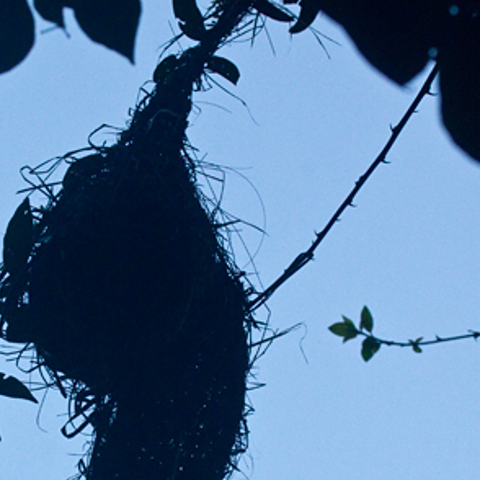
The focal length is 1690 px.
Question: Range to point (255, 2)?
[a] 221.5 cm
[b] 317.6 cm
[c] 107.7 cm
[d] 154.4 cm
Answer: c

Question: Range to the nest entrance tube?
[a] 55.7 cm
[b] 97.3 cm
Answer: b

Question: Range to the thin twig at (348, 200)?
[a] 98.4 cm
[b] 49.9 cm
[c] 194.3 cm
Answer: a

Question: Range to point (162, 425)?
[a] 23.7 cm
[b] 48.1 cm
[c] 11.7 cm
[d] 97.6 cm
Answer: d

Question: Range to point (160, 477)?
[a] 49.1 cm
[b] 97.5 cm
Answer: b

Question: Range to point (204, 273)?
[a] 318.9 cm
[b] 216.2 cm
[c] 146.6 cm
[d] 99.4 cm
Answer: d

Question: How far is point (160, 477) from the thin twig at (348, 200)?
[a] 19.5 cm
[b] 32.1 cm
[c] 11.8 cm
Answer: a

